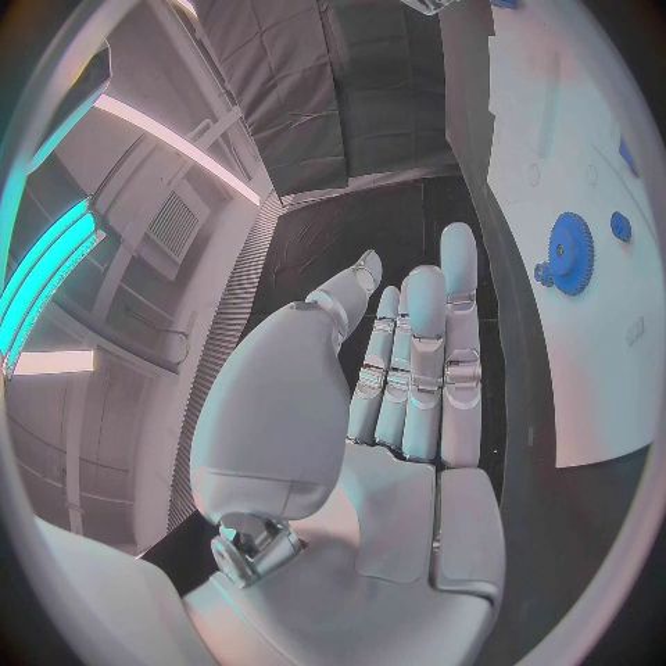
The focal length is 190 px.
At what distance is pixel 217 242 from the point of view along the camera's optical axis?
1623mm

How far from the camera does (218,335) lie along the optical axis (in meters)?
1.243

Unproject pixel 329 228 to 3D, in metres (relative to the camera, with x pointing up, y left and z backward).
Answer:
(0.539, 0.048, -1.125)

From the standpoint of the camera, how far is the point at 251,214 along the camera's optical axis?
1733mm

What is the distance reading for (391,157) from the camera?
3.174 ft

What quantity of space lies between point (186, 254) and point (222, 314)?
3.027 ft

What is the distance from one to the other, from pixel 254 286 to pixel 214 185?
1.537 m

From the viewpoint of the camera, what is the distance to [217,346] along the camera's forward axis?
1202mm

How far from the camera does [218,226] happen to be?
1.708m

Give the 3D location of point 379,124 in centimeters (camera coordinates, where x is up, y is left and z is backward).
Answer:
(96.2, -24.2, -81.0)

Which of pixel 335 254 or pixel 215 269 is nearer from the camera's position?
pixel 335 254

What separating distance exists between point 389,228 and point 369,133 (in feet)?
1.689

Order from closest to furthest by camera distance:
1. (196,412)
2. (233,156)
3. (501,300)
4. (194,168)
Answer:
(501,300)
(196,412)
(194,168)
(233,156)

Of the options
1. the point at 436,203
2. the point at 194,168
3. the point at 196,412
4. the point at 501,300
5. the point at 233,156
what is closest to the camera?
the point at 501,300

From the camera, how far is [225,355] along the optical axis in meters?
1.117

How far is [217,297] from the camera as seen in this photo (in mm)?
1385

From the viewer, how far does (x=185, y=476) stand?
0.941 meters

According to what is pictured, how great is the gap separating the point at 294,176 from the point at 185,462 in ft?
6.158

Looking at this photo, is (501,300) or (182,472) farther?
(182,472)

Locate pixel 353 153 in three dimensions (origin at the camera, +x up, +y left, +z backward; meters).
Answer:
(0.935, -0.103, -1.006)

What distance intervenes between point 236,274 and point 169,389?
98.4cm

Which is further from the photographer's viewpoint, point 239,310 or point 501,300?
point 239,310

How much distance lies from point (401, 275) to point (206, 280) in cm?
164.8
